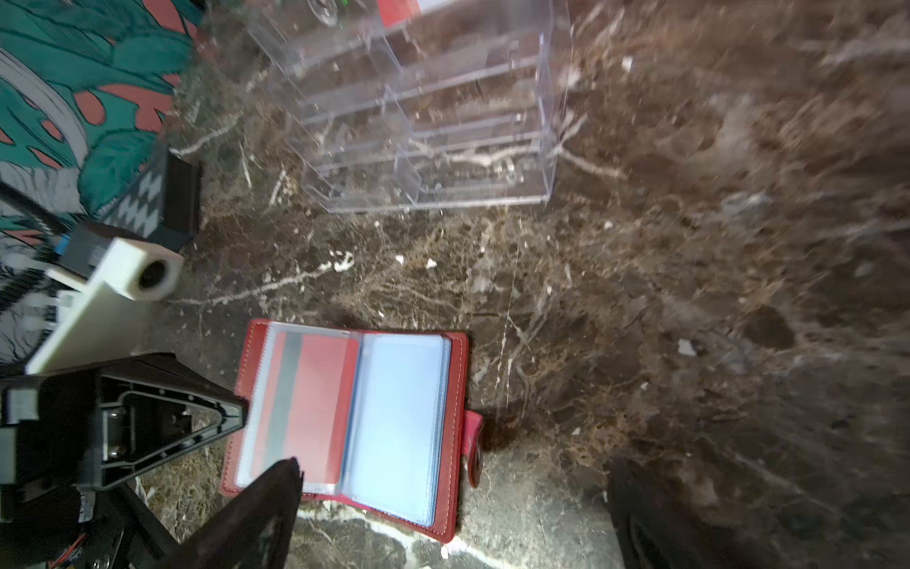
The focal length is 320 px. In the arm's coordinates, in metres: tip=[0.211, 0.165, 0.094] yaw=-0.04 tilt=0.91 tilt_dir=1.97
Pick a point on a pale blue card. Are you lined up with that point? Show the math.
Pale blue card: at (393, 423)
Where the gripper would land if lowered straight down: (526, 448)
Error right in the image ≈ -0.078 m
Error up in the image ≈ 0.010 m
Image right, in the arm's axes = (cos(yaw), sin(yaw)) = (cos(-0.04), sin(-0.04)) = (0.999, -0.040)
Image up, in the arm's axes = (-sin(yaw), cos(yaw)) = (0.040, 0.999)
Move = error right × image right + error up × image up = -0.078 × (0.999, -0.040) + 0.010 × (0.040, 0.999) = (-0.078, 0.013) m
Target = tip + move = (0.211, 0.165) + (-0.078, 0.013) = (0.133, 0.178) m
Distance to move = √((-0.078)² + 0.013²) = 0.079 m
Lined up (within 0.02 m)? 0.079 ≥ 0.02, so no
